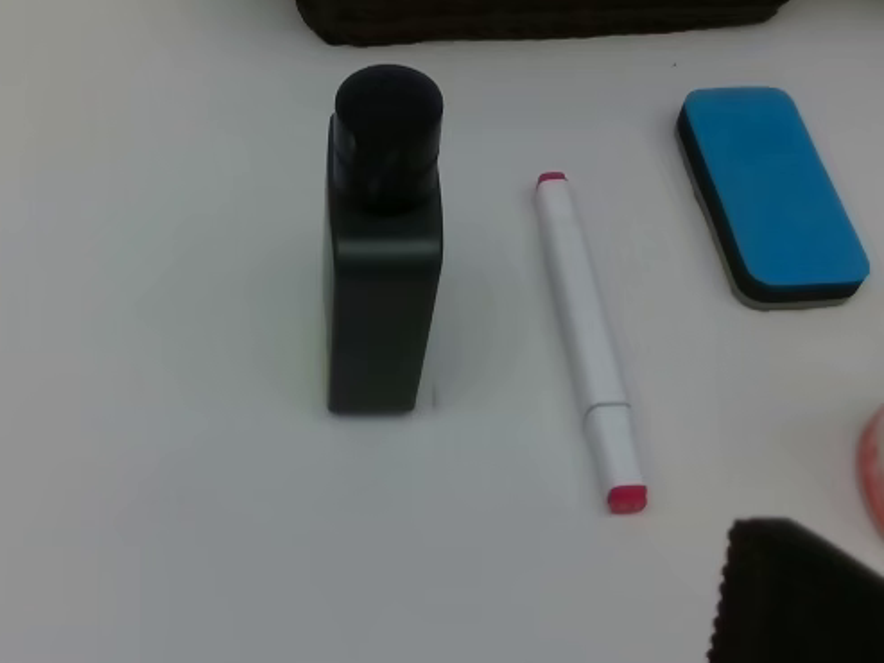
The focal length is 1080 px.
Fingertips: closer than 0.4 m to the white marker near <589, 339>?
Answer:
yep
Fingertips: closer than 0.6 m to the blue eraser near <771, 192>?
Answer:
yep
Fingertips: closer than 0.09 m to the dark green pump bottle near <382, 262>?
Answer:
nope
